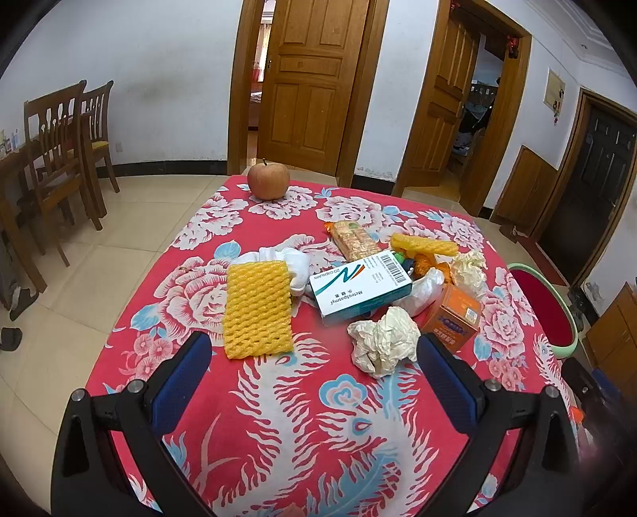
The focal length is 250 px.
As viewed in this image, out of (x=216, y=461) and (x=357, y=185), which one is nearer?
(x=216, y=461)

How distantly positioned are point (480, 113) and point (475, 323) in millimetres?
4110

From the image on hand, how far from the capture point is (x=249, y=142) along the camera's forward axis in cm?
232.6

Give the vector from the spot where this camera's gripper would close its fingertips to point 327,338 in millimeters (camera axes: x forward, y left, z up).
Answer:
(80, -11, -32)

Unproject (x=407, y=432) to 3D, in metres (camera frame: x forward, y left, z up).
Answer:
(0.148, -0.072, -0.133)

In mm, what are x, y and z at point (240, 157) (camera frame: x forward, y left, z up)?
(1756, 598, 845)

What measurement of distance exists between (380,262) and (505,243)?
2217 mm

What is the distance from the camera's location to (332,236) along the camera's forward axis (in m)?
0.337

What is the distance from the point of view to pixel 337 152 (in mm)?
1866

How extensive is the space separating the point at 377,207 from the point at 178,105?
1.820m

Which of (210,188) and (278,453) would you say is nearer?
(278,453)

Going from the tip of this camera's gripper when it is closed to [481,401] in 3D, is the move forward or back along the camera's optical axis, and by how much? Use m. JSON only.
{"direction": "back", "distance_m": 0.075}

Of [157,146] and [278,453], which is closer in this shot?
[278,453]

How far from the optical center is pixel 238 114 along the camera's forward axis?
1.458 meters

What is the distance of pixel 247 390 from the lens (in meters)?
0.161

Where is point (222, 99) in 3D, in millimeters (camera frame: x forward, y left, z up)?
(1363, 661, 1166)

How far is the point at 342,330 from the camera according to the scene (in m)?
0.220

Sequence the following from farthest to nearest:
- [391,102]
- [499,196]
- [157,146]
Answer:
1. [499,196]
2. [157,146]
3. [391,102]

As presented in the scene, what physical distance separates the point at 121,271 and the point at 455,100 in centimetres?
292.7

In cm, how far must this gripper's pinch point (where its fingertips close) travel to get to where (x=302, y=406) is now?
7.8

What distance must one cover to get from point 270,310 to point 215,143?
1838 mm

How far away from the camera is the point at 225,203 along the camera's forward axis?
372 mm

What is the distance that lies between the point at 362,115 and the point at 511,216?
1890 mm

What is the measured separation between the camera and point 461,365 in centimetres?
7.5

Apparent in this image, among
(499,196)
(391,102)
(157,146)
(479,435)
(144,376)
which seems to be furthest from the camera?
(499,196)

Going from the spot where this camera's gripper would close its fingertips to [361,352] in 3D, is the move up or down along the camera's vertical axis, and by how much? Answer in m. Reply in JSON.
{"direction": "down", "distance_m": 0.036}

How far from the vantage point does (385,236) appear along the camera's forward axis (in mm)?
360
